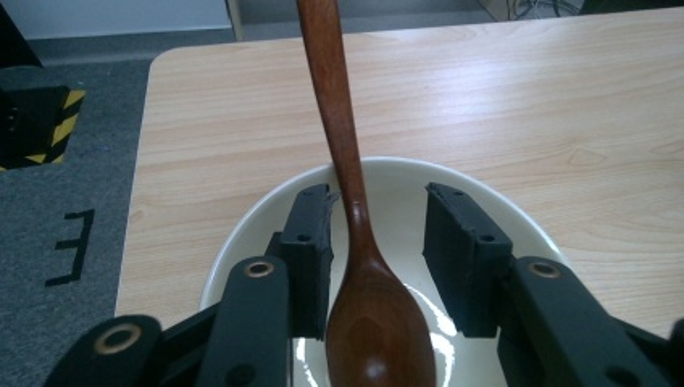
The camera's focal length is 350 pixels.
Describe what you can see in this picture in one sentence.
My open black gripper is over a white bowl on a light wood table, with a brown wooden spoon resting in the bowl between the jaws.
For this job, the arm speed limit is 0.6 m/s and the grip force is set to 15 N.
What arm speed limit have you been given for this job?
0.6 m/s
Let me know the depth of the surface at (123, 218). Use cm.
89.0 centimeters.
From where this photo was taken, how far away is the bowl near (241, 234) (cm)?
Looks like 12.0 centimeters.
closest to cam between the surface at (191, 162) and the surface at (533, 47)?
The surface at (191, 162) is in front.
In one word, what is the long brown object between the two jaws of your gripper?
Spoon
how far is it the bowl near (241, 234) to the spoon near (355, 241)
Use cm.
About 4.0 centimeters.
